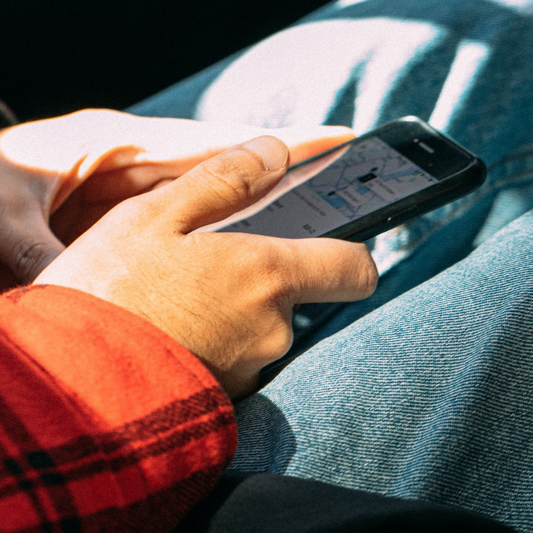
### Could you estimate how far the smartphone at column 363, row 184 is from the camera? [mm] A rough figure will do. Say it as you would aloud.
Two hundred fifty-seven millimetres.

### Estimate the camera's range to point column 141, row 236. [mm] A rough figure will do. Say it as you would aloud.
Two hundred four millimetres.

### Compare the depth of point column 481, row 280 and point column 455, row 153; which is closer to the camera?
Point column 481, row 280.

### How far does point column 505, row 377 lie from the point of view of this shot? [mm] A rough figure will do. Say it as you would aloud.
One hundred ninety-seven millimetres.

